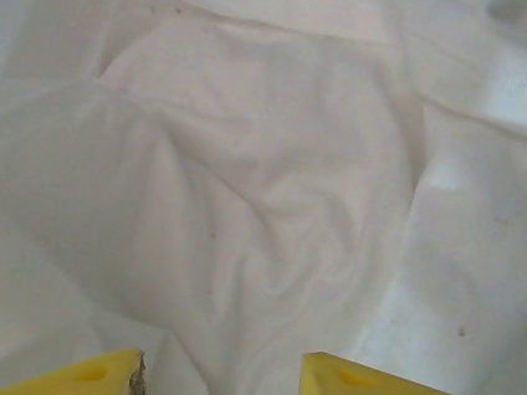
left/right distance from the fingertips to the cloth at (347,155)
I need it in inches. No need to be exact. Digits only. Use signs: + is left.

-2

Along the gripper's pointing direction, how far is the fingertip plane from the cloth at (347,155)? I need it in inches. No need to be exact. Digits only.

6

